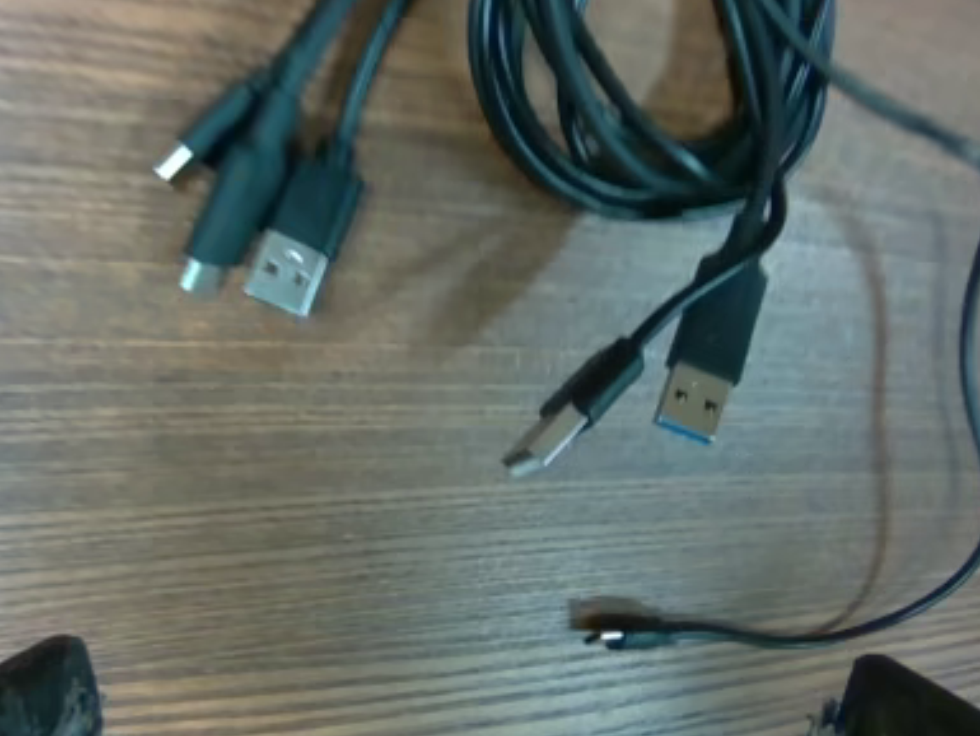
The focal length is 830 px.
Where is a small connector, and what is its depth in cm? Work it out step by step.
Pixel: (311, 217)
Edge pixels: (270, 305), (341, 153)
Size in pixels = √((341 - 270)² + (305 - 153)²) = 168 px
Real size ≈ 3.2 cm
Depth = focal length × real size / size in pixels = 830 × 3.2 / 168 = 15.8 cm
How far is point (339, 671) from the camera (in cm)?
19.6
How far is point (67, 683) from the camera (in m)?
0.089
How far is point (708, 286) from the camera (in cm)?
16.0
